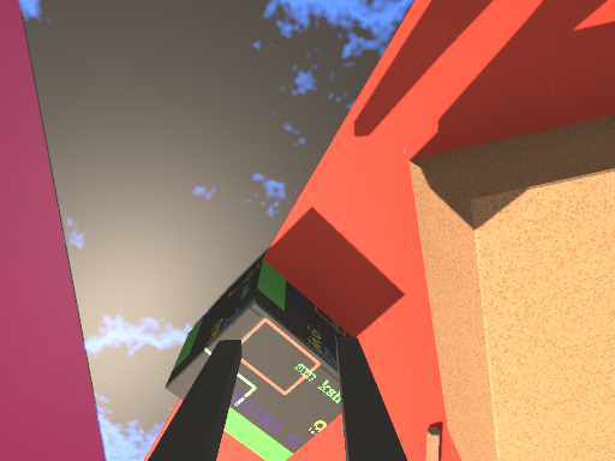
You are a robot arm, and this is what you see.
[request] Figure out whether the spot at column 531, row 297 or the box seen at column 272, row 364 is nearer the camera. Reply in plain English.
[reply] Between the spot at column 531, row 297 and the box seen at column 272, row 364, the nearer to the camera turns out to be the spot at column 531, row 297.
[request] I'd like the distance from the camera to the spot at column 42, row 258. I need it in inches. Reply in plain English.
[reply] Relative to the camera, the spot at column 42, row 258 sits at a depth of 41.0 in.
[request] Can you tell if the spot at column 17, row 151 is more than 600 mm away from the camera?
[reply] Yes
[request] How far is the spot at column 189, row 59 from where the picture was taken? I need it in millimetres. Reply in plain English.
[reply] From the lens, the spot at column 189, row 59 is about 214 mm away.
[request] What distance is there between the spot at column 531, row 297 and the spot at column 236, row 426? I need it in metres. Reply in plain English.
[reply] Measured in 3D, the distance from the spot at column 531, row 297 to the spot at column 236, row 426 is 0.153 m.
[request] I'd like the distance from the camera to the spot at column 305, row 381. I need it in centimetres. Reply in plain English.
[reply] The spot at column 305, row 381 sits 21.1 cm from the camera.
